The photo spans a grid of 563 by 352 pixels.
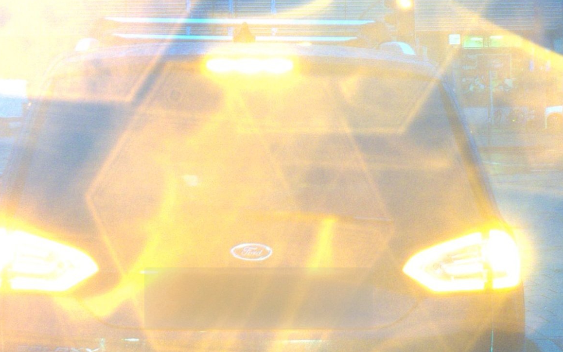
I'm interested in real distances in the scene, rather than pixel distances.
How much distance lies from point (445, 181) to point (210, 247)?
2.28ft

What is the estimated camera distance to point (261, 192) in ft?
15.5

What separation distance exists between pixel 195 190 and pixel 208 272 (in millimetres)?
234

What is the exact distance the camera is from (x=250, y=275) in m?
4.73

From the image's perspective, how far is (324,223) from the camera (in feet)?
15.7

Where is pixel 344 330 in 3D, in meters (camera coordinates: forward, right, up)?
(4.75, 0.18, -0.44)

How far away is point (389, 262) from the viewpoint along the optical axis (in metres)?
4.70

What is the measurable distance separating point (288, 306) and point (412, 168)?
0.52 meters

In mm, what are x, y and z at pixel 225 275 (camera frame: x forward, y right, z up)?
(4734, -159, -281)

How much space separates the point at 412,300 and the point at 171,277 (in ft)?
2.28

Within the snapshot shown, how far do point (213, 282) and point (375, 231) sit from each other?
0.48 meters

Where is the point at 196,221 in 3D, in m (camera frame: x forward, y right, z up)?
(4.73, -0.24, -0.13)

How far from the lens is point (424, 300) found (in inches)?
188

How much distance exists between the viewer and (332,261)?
15.5 feet

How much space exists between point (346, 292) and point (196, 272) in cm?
43

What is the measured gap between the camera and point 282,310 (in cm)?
474

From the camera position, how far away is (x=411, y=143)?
15.5 ft

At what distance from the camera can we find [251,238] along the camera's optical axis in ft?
15.5
